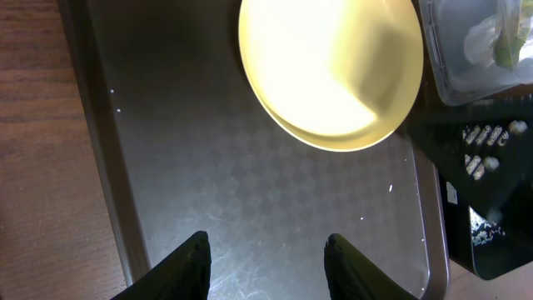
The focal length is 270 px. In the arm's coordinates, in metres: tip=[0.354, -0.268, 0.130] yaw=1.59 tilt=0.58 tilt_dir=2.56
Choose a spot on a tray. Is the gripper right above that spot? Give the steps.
Tray: pixel (206, 170)
Going straight down, the gripper lands at: (209, 193)
Gap right in the image ≈ -0.003 m
Gap up in the image ≈ 0.019 m
Image right, in the arm's axes = (cos(yaw), sin(yaw)) = (cos(1.59), sin(1.59)) = (-0.019, 1.000)
Image up, in the arm's axes = (-sin(yaw), cos(yaw)) = (-1.000, -0.019)
Move = gap right × image right + gap up × image up = -0.003 × (-0.019, 1.000) + 0.019 × (-1.000, -0.019) = (-0.019, -0.003) m
New position = tip + move = (0.354, -0.268) + (-0.019, -0.003) = (0.335, -0.271) m
Length of the move = √((-0.019)² + (-0.003)²) = 0.019 m
Lined up (within 0.02 m)? 0.019 < 0.02, so yes
